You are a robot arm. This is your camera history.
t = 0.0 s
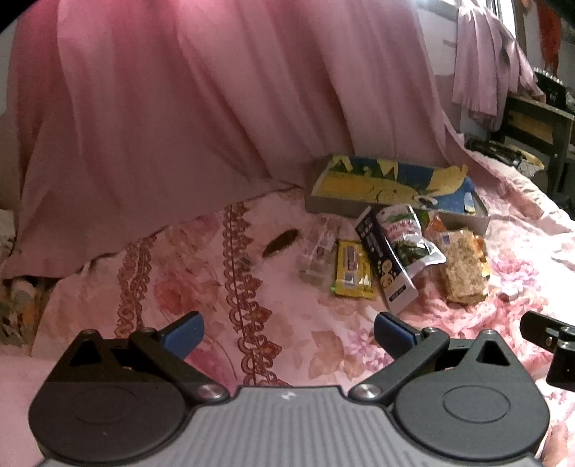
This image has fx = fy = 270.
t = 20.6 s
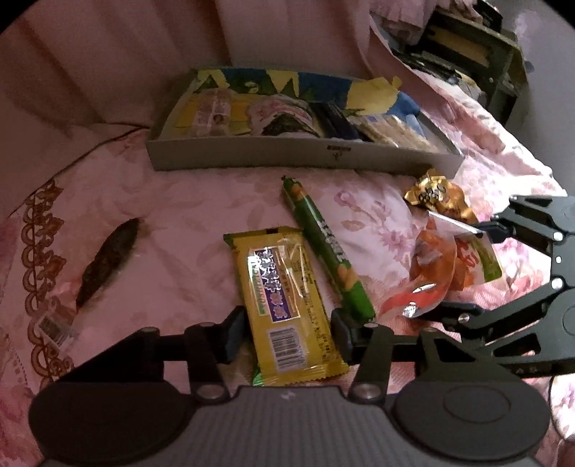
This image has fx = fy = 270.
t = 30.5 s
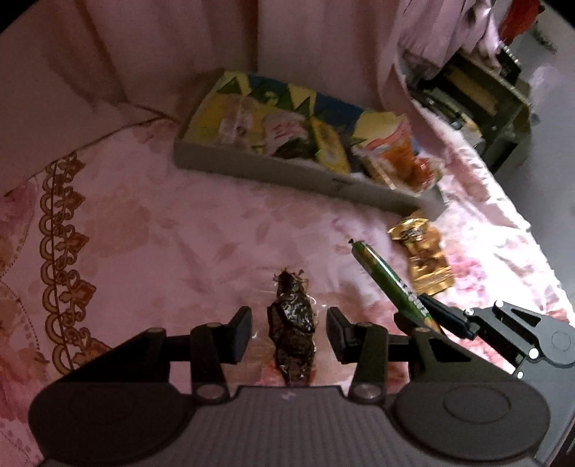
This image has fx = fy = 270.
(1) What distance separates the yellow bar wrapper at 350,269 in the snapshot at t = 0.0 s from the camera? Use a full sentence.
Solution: Seen from the camera, the yellow bar wrapper at 350,269 in the snapshot at t = 0.0 s lies at a depth of 0.347 meters.
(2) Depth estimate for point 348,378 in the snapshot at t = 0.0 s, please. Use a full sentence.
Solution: Point 348,378 in the snapshot at t = 0.0 s lies at roughly 0.239 meters from the camera.
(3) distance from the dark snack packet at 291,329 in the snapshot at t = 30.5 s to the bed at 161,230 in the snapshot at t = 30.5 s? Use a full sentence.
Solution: The real-world distance between the dark snack packet at 291,329 in the snapshot at t = 30.5 s and the bed at 161,230 in the snapshot at t = 30.5 s is approximately 0.143 meters.
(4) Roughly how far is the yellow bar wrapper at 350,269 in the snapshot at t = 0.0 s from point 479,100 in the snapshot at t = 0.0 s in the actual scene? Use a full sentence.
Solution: From the yellow bar wrapper at 350,269 in the snapshot at t = 0.0 s to point 479,100 in the snapshot at t = 0.0 s it is 0.813 meters.
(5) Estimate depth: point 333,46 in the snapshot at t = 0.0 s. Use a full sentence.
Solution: The range from the camera to point 333,46 in the snapshot at t = 0.0 s is 0.437 meters.
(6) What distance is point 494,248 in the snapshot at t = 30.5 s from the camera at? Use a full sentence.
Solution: Point 494,248 in the snapshot at t = 30.5 s has a depth from the camera of 0.386 meters.
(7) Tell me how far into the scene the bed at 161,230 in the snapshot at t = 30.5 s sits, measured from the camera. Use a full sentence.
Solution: The camera sees the bed at 161,230 in the snapshot at t = 30.5 s at a depth of 0.211 meters.
